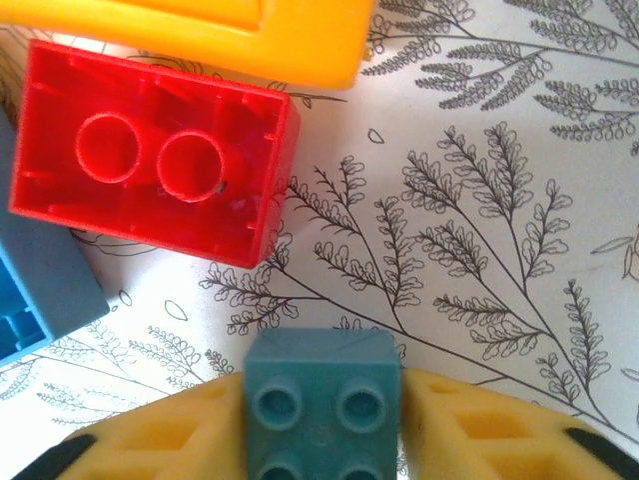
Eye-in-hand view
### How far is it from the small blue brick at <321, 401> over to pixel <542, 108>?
That's roughly 8.0 centimeters.

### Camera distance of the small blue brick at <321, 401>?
7.8 centimeters or so.

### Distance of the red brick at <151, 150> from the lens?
Roughly 7.4 centimeters from the viewpoint.

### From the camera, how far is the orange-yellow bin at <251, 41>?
5.9 centimeters from the camera.

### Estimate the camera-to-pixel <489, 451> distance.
I'd say 5.8 centimeters.

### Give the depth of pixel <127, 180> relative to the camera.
7.4 centimeters from the camera.

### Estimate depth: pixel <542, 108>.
Estimated at 8.7 centimeters.

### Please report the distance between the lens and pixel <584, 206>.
Around 8.8 centimeters.

